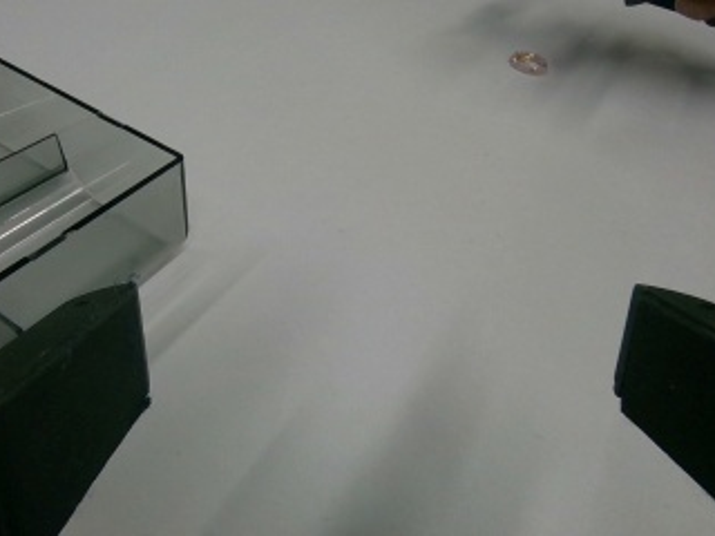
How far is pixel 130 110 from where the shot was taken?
0.768 ft

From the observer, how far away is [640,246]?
23.3 centimetres

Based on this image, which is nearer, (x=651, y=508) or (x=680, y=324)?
(x=680, y=324)

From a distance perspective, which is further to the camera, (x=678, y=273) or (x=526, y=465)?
(x=678, y=273)

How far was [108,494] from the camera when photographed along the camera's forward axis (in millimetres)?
126

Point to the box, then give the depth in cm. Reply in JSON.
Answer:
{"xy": [32, 188], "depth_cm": 18.1}

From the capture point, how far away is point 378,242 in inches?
8.08

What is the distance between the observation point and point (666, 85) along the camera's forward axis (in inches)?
14.30

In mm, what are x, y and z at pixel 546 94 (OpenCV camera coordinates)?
(123, -113, 321)

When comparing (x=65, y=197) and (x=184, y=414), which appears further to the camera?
(x=65, y=197)

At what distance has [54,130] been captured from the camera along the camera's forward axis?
0.551 feet

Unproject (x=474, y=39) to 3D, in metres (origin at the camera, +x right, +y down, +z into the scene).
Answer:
(0.086, -0.169, 0.359)

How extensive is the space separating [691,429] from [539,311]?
0.412ft

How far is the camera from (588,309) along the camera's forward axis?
200 millimetres

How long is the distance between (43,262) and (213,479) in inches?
2.87

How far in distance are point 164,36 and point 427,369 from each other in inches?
9.96

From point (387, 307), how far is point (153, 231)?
3.42 inches

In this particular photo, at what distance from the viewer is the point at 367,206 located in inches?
8.61

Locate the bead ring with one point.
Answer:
(528,63)
